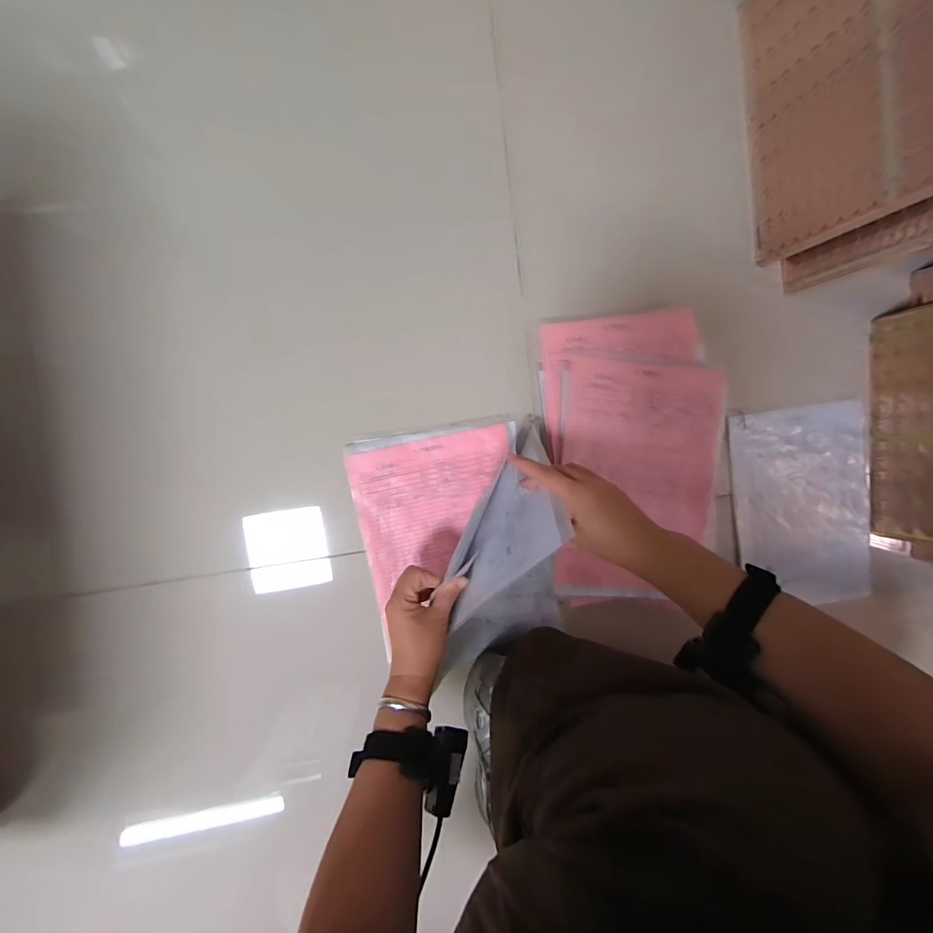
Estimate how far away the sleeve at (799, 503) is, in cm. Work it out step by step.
Edges: (814, 405), (814, 605)
Physical size: about 29.2 cm
Apparent size = 605 - 405 = 200 px
Focal length: about 420 px
Distance from the camera = focal length * physical size / apparent size = 420 * 29.2 / 200 = 61.3 cm
